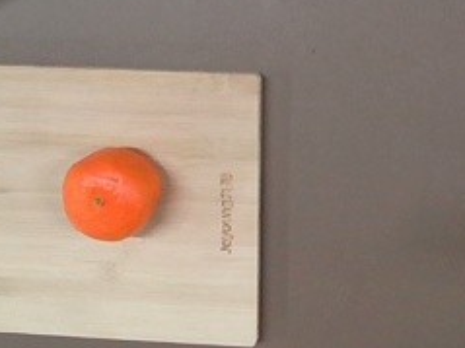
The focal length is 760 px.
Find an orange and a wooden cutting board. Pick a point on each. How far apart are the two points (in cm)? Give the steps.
Orange: at (113, 187), depth ≈ 58.3 cm
Wooden cutting board: at (179, 284), depth ≈ 65.3 cm
Gap in the image plane ≈ 9.6 cm
Depth gap = 65.3 - 58.3 = 7.0 cm
Total distance = √(gap in the image plane² + depth gap²) = √(9.6² + 7.0²) = 11.9 cm
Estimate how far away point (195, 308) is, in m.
0.656
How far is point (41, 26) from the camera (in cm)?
63.1
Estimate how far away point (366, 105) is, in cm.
63.0
